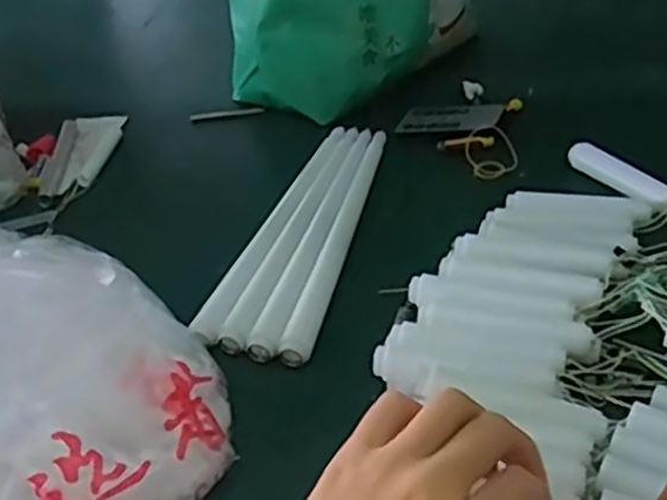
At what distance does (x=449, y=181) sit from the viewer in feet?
1.953

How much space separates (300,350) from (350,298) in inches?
2.23

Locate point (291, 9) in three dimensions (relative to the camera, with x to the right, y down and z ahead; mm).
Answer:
(-33, -192, 648)

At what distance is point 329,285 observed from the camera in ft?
1.704

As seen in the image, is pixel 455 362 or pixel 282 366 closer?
pixel 455 362

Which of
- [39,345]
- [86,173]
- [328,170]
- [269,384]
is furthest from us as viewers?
[86,173]

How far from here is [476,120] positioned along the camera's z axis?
24.77 inches

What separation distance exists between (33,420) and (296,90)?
0.371 m

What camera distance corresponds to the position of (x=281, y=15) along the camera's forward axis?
2.153 ft

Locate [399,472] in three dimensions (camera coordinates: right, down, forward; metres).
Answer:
(0.024, 0.081, 0.297)

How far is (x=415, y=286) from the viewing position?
46.2cm

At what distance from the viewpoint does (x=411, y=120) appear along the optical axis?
667mm

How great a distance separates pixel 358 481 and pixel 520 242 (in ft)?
0.753

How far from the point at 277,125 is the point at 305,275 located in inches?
9.40

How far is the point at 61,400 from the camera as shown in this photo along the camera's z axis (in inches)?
16.72

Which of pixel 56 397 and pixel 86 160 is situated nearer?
pixel 56 397

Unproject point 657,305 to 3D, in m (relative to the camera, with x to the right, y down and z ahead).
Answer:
(0.169, 0.029, 0.431)

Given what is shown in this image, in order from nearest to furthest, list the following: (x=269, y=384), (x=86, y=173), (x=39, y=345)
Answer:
(x=39, y=345)
(x=269, y=384)
(x=86, y=173)

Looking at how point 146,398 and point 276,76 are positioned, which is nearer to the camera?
point 146,398

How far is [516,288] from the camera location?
1.491 feet

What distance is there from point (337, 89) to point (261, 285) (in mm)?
227

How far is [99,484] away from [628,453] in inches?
9.53

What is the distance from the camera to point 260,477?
42.4cm
